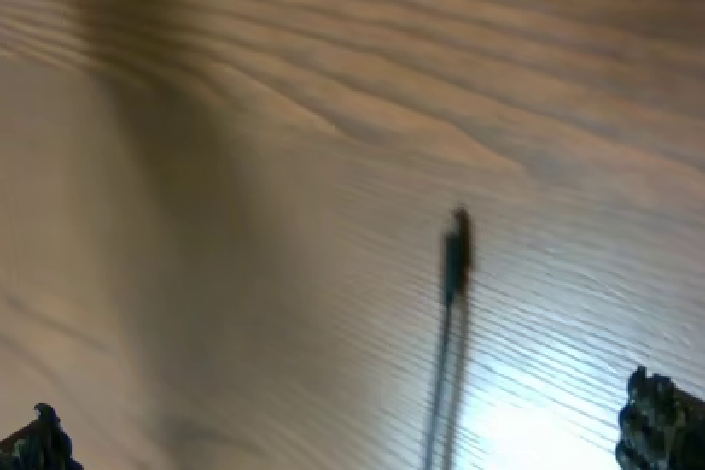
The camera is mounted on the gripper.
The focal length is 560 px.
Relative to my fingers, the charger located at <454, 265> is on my right.
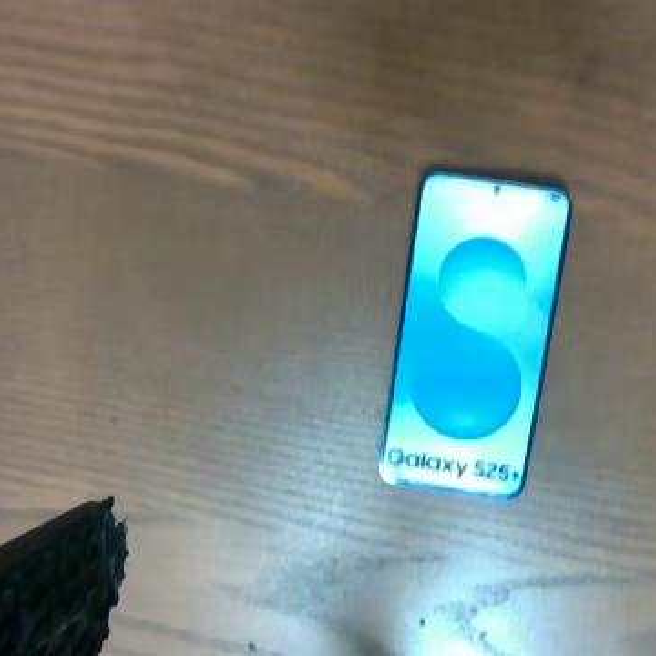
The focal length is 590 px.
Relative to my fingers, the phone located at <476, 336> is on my right.
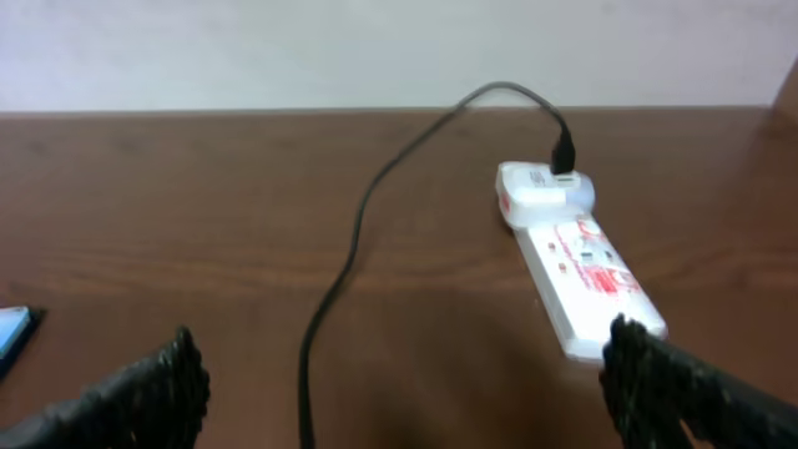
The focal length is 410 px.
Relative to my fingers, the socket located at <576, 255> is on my right.
